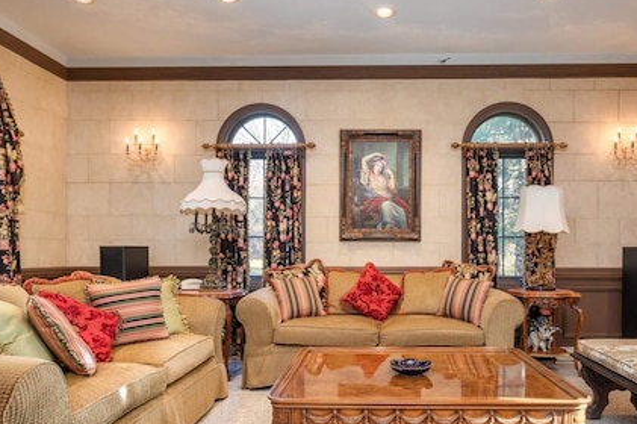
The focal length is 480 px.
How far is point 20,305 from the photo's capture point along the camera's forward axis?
2.61 metres

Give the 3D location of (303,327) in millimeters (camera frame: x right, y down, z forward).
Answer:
(-114, 933, 3841)

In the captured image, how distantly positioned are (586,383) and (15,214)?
490cm

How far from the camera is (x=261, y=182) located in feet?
17.6

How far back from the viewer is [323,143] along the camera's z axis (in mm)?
5215

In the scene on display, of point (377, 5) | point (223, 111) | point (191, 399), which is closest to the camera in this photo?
point (191, 399)

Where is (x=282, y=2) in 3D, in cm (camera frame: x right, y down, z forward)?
(-28, -169, 414)

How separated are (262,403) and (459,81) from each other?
373 cm

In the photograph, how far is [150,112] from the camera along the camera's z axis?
5471 mm

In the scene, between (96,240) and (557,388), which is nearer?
(557,388)

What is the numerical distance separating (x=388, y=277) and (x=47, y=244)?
3.44m

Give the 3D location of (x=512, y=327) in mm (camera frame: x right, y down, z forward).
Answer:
(1533, 915, 3643)

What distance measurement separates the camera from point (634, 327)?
176 inches

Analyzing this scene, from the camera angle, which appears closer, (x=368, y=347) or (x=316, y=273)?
(x=368, y=347)

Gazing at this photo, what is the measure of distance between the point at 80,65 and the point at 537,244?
5.16m

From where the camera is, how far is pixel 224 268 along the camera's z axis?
5.14m

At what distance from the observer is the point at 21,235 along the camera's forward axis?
477 centimetres

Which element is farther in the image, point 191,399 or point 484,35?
point 484,35

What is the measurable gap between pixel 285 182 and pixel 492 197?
2156 mm

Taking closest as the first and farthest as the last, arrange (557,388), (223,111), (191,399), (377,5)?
(557,388) < (191,399) < (377,5) < (223,111)

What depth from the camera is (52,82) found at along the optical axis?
17.5 ft

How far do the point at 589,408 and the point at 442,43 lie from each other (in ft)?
11.6

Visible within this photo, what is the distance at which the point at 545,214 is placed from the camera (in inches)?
171
